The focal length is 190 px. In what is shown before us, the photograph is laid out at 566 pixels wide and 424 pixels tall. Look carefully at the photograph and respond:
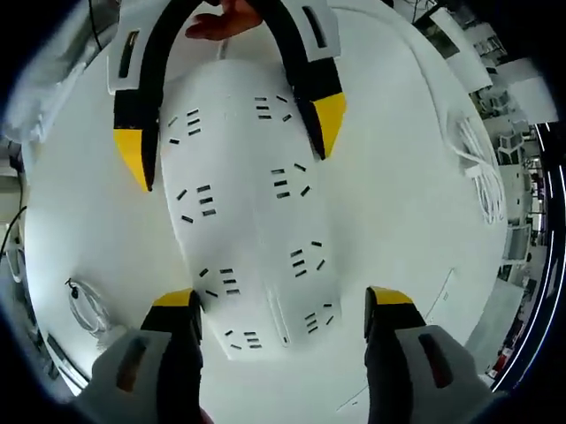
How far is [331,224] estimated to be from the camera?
13.8cm

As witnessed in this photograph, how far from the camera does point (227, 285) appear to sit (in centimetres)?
9.5

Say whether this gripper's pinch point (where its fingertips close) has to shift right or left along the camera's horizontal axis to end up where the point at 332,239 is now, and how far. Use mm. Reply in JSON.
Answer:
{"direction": "right", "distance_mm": 26}

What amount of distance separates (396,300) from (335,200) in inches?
3.36

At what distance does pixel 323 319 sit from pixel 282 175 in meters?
0.10

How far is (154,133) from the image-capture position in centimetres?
8.9

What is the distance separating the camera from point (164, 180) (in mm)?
93

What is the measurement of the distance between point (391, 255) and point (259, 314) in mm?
130

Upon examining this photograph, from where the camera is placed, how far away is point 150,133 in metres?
0.08

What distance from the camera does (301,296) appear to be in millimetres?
101

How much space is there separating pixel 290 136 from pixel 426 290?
0.787 ft

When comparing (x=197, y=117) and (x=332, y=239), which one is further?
(x=332, y=239)

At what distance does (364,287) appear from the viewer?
14.7 cm

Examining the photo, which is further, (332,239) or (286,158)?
(332,239)

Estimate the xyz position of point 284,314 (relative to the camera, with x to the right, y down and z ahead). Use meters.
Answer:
(0.001, 0.061, 0.097)

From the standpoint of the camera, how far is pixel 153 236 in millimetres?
112

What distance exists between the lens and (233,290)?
0.10 metres

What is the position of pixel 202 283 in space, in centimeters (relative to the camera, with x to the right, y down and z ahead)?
(-4.6, 4.2, 9.5)

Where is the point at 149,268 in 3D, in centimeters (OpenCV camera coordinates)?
(-10.2, 4.4, 11.1)

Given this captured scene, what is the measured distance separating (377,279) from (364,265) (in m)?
0.02

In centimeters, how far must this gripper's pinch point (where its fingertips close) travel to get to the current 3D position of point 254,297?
4.3

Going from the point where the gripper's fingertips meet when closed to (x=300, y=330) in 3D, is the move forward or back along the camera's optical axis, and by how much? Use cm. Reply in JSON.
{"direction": "back", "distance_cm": 2.8}

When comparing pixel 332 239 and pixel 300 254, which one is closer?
pixel 300 254

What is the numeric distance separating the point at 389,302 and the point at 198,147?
127mm

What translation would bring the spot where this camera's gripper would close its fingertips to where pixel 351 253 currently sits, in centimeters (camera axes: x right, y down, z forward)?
(4.5, -2.1, 1.5)
